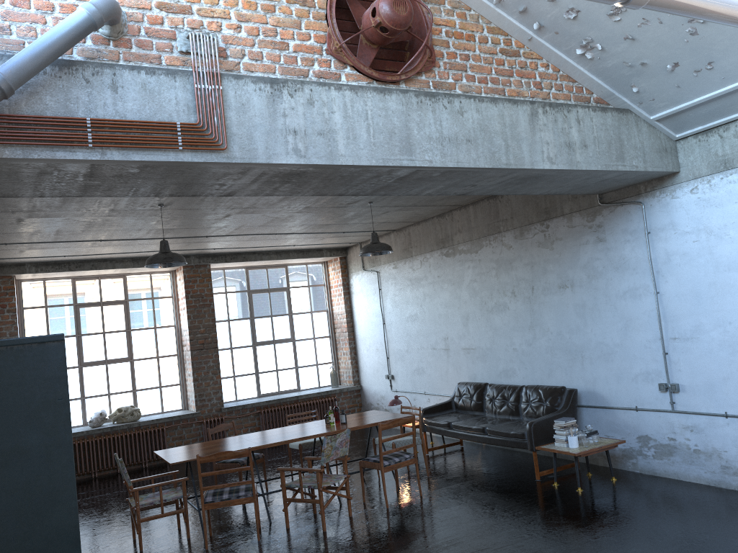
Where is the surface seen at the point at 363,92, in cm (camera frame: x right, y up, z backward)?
(-4, 150, -520)

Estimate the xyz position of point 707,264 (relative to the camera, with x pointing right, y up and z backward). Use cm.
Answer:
(360, 13, -679)

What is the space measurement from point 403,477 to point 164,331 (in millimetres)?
6536

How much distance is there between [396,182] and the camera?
591 centimetres

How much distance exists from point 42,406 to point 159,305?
394 inches

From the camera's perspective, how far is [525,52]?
6.25 meters

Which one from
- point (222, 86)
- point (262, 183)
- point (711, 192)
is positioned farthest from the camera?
point (711, 192)

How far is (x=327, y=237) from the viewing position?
40.7ft

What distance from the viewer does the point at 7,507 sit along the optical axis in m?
3.27

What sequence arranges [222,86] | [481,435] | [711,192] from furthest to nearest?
1. [481,435]
2. [711,192]
3. [222,86]

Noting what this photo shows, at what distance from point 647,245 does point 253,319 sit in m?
8.82

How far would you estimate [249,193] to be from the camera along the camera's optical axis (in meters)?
5.66

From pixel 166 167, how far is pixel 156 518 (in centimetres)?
433

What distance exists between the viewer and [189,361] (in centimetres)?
1259

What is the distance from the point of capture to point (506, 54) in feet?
20.1

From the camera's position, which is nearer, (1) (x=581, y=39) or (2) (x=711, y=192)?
(1) (x=581, y=39)

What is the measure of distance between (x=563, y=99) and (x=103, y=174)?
440 cm

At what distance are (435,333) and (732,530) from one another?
20.4 feet

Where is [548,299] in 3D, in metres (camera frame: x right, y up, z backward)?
(2.49, -0.32, -8.89)

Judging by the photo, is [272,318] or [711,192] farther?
[272,318]

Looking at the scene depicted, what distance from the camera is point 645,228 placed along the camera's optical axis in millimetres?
7397

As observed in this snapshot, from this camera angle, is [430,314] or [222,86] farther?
[430,314]

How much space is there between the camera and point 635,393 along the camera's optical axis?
7708 mm
